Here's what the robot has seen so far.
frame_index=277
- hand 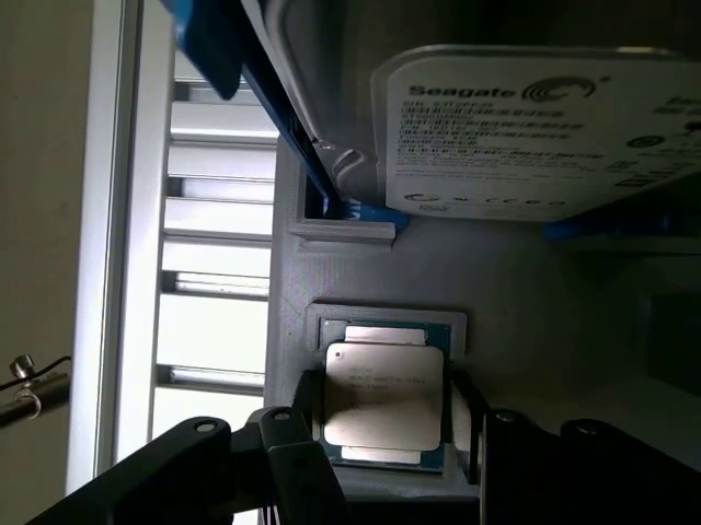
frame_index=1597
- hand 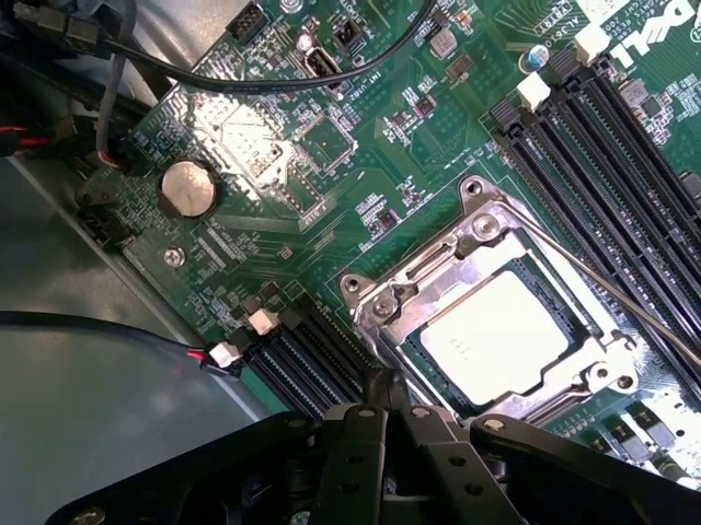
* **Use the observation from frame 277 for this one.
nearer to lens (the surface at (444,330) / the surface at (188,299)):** The surface at (444,330).
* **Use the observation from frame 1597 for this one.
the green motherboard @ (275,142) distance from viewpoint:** 15.5 cm.
